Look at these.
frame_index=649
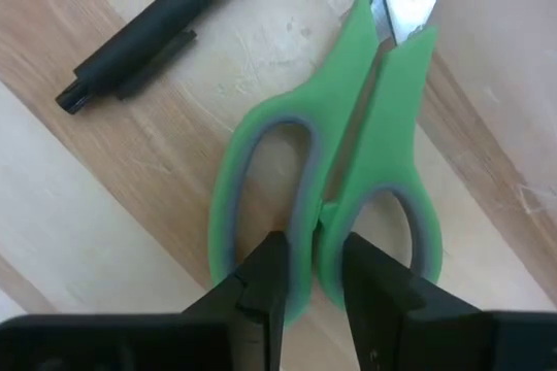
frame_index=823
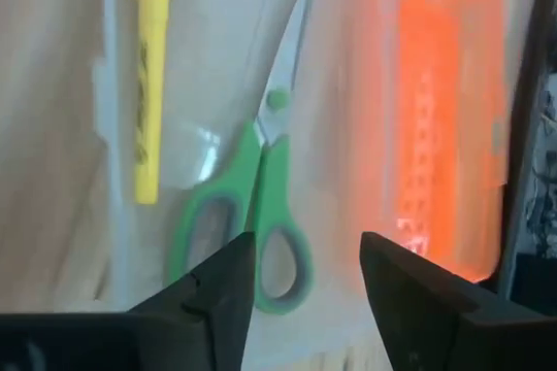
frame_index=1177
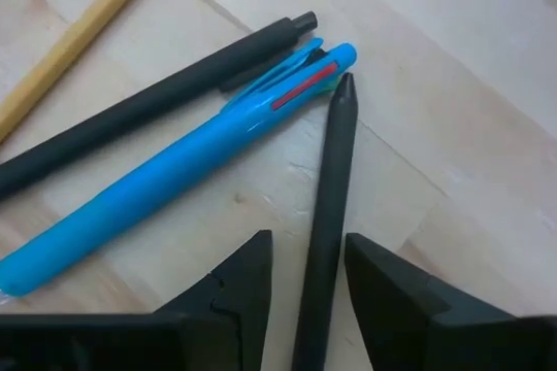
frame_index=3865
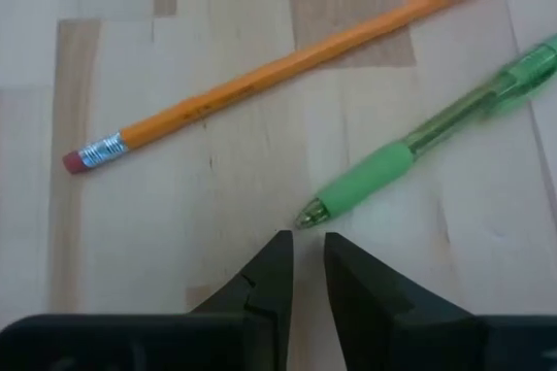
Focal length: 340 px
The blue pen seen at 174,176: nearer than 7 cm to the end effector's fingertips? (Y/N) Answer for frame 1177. Y.
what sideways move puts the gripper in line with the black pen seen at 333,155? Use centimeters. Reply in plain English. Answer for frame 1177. About 0.8 cm right.
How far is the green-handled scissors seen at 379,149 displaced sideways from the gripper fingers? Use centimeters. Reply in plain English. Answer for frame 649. I'd say 1.9 cm right.
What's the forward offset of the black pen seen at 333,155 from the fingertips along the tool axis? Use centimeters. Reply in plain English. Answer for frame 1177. 1.1 cm along the approach axis.
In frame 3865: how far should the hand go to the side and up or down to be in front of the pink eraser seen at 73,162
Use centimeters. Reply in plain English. Just 7.7 cm left and 2.5 cm up.
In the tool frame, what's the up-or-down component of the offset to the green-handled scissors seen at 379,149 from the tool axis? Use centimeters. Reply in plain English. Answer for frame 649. You need 3.2 cm up.
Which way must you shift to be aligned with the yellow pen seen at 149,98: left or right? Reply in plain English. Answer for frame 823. The answer is left.
